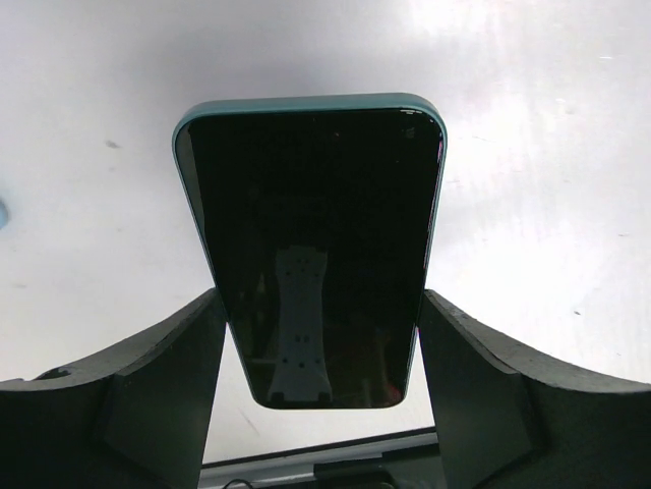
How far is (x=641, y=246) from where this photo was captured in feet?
0.65

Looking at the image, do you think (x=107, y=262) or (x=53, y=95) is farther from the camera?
(x=107, y=262)

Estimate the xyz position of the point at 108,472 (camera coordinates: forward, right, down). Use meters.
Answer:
(0.071, -0.038, 0.039)

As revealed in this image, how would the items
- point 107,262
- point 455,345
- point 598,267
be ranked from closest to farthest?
1. point 455,345
2. point 598,267
3. point 107,262

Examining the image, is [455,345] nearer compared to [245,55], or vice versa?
[455,345]

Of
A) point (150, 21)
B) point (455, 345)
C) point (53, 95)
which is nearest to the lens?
point (455, 345)

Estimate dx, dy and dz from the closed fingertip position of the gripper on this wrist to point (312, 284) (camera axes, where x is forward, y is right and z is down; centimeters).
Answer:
(-1.9, -0.1, -0.7)

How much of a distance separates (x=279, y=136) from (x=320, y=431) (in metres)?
0.28

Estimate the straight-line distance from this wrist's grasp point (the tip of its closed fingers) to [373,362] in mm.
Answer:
35

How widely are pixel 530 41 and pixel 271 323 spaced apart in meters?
0.15

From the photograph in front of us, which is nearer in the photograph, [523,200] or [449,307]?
[449,307]

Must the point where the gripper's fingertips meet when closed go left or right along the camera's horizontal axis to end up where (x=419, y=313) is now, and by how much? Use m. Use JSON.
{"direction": "right", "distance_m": 0.037}

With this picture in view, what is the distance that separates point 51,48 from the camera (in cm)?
17.0

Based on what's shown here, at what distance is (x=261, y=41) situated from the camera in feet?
0.53

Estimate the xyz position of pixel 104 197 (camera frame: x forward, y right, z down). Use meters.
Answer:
(0.208, -0.113, -0.030)

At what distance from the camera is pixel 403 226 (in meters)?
0.11

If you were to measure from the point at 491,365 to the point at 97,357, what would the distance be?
0.08 m

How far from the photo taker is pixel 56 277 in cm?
24.4

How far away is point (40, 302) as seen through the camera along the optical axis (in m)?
0.26

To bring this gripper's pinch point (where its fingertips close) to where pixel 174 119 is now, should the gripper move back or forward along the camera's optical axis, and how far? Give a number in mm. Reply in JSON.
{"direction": "forward", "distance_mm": 33}

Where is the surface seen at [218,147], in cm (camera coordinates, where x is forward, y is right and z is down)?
(10.0, -2.6, -2.7)

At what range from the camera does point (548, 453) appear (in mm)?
63

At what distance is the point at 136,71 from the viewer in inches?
6.79

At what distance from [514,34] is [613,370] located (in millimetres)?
218

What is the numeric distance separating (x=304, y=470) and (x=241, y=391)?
0.11 meters

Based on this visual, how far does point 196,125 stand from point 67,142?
0.447 feet

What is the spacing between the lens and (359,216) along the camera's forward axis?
11.3 cm
